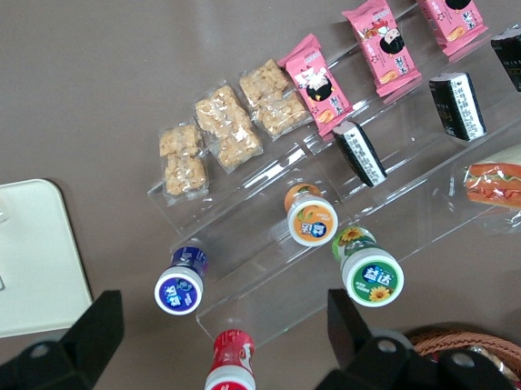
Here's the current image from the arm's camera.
Q: Is the orange bottle currently to the right of your hand? Yes or no?
A: yes
Q: In which horizontal direction must the green gum be translated to be centred in the frame?
A: left
Q: Is a 7 centimeters forward movement of the gripper going to overshoot the green gum with the fingertips? Yes or no?
A: no
Q: Does a forward move of 10 centimeters take the gripper's fingertips past the orange bottle? Yes or no?
A: no
